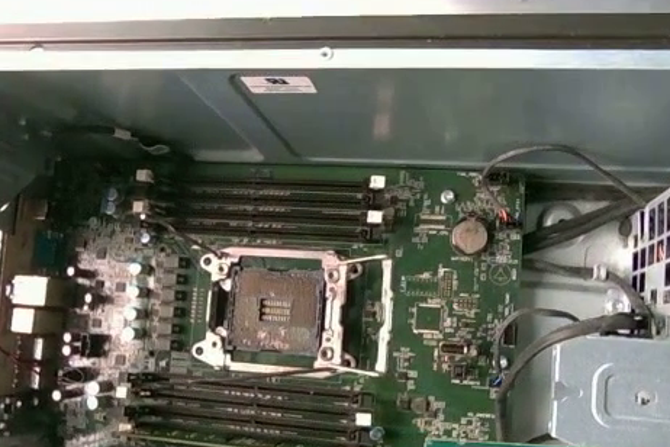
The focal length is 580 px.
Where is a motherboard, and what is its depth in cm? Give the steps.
Location: (273, 330)
Endpoints: (50, 391), (492, 405)
Size in pixels = √((492 - 50)² + (405 - 391)²) = 442 px
Physical size ≈ 26.5 cm
Depth = focal length · physical size / size in pixels = 580 · 26.5 / 442 = 34.8 cm
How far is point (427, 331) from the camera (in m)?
0.328
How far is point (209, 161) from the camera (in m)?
0.357
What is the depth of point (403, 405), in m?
0.326
